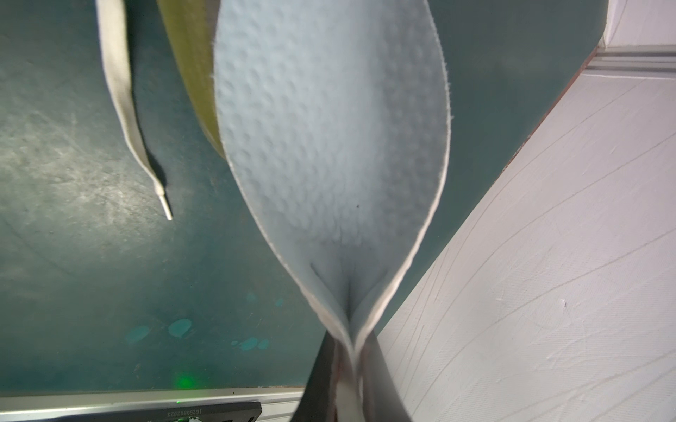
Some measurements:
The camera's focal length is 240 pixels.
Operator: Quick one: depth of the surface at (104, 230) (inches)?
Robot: It's 6.2 inches away.
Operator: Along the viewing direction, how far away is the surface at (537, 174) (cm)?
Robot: Roughly 44.4 centimetres.
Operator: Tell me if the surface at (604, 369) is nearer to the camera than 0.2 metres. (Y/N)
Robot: N.
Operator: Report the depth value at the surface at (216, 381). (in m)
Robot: Its depth is about 0.271 metres.
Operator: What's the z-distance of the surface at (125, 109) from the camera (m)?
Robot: That's 0.139 metres.
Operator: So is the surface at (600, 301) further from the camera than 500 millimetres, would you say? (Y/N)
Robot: N.
